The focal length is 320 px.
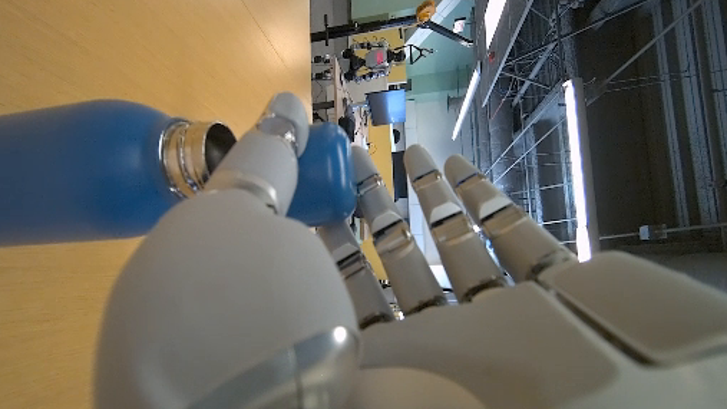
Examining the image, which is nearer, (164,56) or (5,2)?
(5,2)

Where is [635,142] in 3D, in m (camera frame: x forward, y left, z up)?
(4.075, -3.257, 0.666)

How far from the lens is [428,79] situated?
5.795 meters

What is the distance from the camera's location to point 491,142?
5770 mm

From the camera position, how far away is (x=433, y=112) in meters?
5.829

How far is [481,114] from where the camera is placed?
18.886ft

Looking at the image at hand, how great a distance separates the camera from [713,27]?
3.062 metres

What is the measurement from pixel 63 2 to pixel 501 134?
613.8cm

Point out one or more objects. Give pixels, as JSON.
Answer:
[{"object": "blue bottle cap", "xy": [320, 175]}]

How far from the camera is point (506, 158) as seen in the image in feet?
19.008

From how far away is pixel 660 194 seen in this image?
12.704 ft

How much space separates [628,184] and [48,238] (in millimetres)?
5145

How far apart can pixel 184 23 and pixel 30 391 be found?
478 millimetres

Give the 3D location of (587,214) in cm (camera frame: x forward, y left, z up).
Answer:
(284.2, -190.0, -8.8)

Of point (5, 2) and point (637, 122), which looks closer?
point (5, 2)

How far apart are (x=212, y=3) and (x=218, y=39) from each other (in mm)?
55

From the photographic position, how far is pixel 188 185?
148 mm

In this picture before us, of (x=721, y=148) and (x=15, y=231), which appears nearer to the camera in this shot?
(x=15, y=231)
